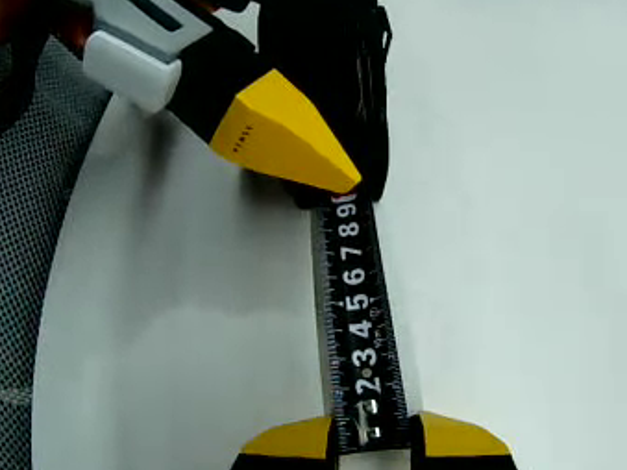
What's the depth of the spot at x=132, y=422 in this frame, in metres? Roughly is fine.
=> 0.14 m.
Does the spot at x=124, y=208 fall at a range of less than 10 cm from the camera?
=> No.
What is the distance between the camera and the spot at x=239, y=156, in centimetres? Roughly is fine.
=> 13 cm.
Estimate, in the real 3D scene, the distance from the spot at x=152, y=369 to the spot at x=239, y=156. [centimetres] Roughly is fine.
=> 10 cm.
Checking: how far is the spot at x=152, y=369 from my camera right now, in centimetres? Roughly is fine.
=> 15 cm.
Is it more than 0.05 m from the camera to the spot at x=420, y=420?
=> Yes.
